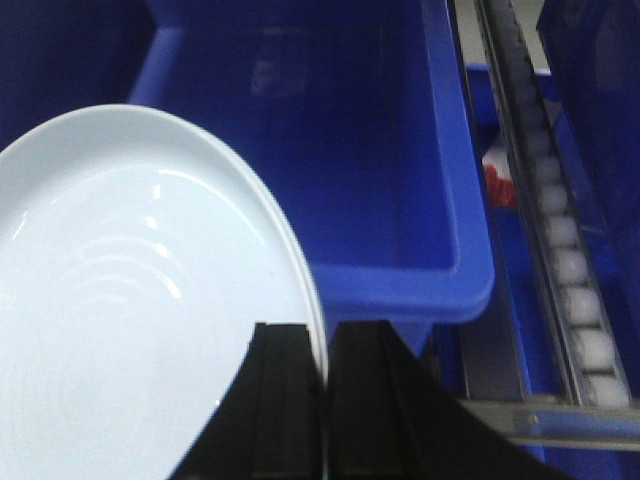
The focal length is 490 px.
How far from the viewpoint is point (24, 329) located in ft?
0.539

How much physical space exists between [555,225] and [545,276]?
0.051 meters

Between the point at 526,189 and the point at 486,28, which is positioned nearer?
the point at 526,189

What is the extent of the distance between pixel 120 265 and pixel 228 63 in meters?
0.488

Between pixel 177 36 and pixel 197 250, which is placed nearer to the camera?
pixel 197 250

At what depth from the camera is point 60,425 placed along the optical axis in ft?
0.498

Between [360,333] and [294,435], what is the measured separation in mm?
31

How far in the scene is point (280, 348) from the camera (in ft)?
0.320

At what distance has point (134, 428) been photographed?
0.474 ft

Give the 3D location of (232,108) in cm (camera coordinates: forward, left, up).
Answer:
(55.1, 9.6, 12.8)

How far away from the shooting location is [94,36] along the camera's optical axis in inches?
20.57

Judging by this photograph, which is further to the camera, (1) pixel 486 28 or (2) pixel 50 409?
(1) pixel 486 28

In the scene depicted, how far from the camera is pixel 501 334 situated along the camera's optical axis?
1.207 feet

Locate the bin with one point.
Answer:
(400,200)

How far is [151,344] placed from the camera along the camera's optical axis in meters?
0.148

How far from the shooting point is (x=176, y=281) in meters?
0.150

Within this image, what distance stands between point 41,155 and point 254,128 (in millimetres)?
373

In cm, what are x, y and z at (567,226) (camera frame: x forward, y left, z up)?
(45.5, -22.6, -0.3)
